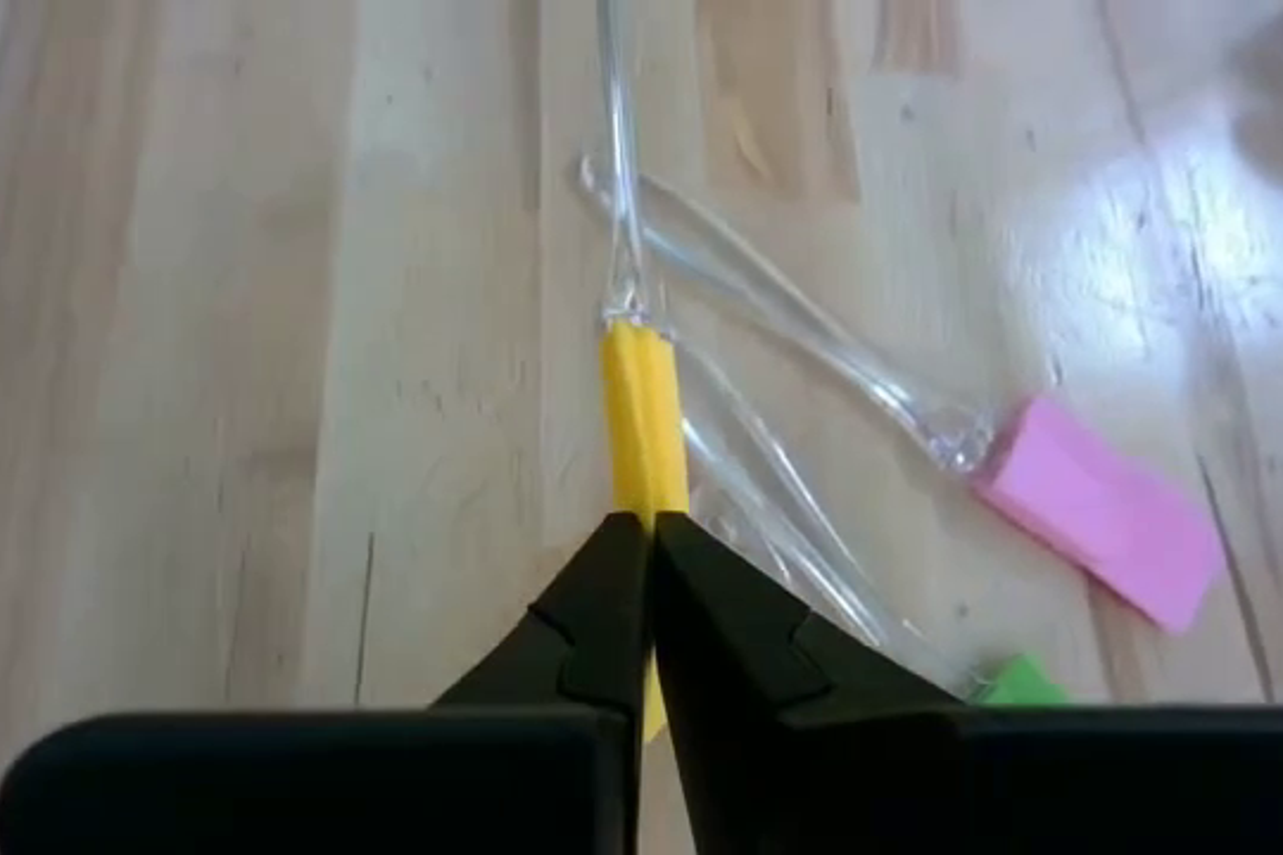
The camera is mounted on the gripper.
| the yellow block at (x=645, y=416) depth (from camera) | 4.8 inches |
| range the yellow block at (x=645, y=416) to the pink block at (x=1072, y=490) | 5.0 inches |
